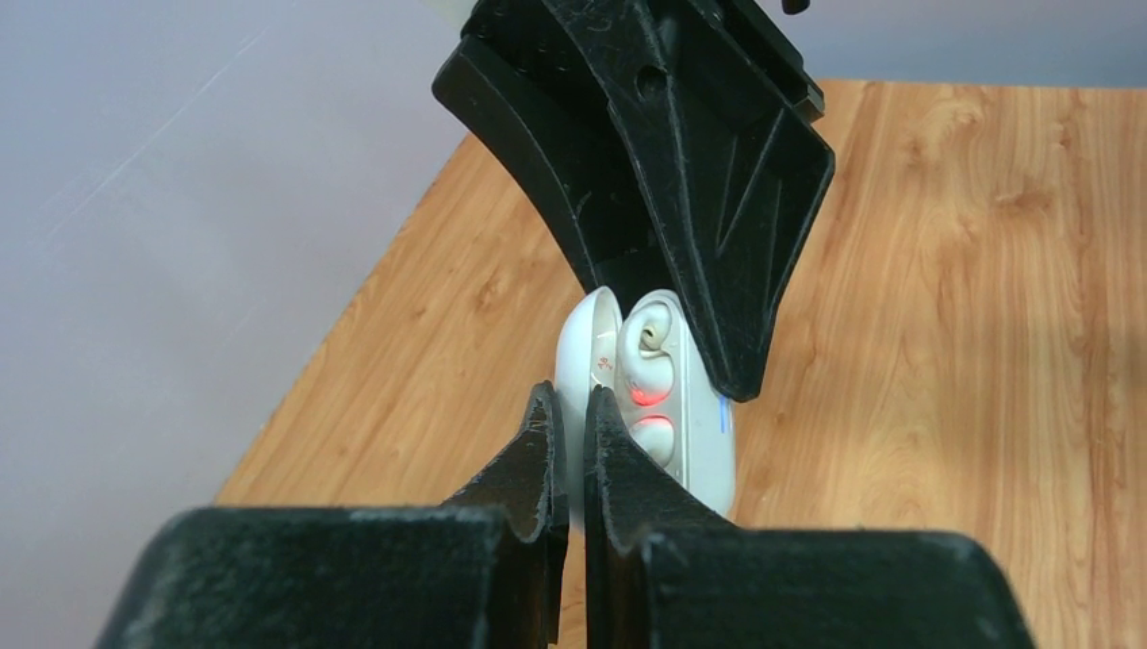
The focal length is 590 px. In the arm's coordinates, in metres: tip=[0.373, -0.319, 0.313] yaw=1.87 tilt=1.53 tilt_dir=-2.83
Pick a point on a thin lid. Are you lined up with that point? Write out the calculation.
Thin lid: pixel (590, 354)
Going straight down, the gripper lands at: (578, 398)
Gap right in the image ≈ 0.006 m
Gap up in the image ≈ 0.006 m
Image right, in the arm's axes = (cos(yaw), sin(yaw)) = (cos(1.87), sin(1.87)) = (-0.295, 0.956)
Image up, in the arm's axes = (-sin(yaw), cos(yaw)) = (-0.956, -0.295)
Move = gap right × image right + gap up × image up = 0.006 × (-0.295, 0.956) + 0.006 × (-0.956, -0.295) = (-0.008, 0.004) m
Target = tip + move = (0.373, -0.319) + (-0.008, 0.004) = (0.365, -0.315) m
Distance to move = √((-0.008)² + 0.004²) = 0.009 m
Lined up (within 0.02 m)? 0.009 < 0.02, so yes
